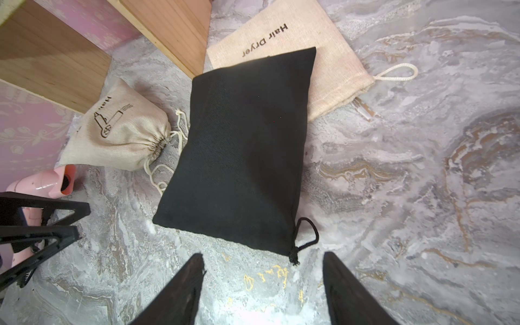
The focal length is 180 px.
Q1. which direction does the black drawstring pouch at pixel (231, 195) need to go to line up with the gripper, right or left as seen in the picture?
A1. right

Q2. Relative to the beige pouch at pixel (293, 25), is the black drawstring pouch at pixel (231, 195) farther from or closer to the camera?
A2. closer

Q3. If you start at the beige pouch at pixel (293, 25) and move toward the black drawstring pouch at pixel (231, 195) in the picture, do you go down or up?
A3. down

Q4. Which way along the left-right axis of the frame is the beige pouch at pixel (293, 25) from the hand?
A4. right

